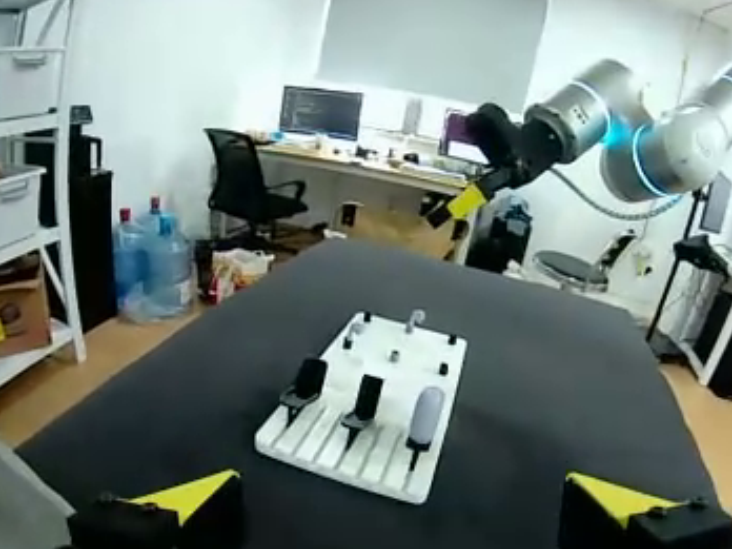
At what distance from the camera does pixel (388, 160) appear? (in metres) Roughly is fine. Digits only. 2.7
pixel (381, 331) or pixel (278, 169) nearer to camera pixel (381, 331)
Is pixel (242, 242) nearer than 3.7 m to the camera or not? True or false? true
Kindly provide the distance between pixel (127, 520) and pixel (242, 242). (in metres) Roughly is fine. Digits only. 2.6
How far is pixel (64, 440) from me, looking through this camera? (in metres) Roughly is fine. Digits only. 0.3
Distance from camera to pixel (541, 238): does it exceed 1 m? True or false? true
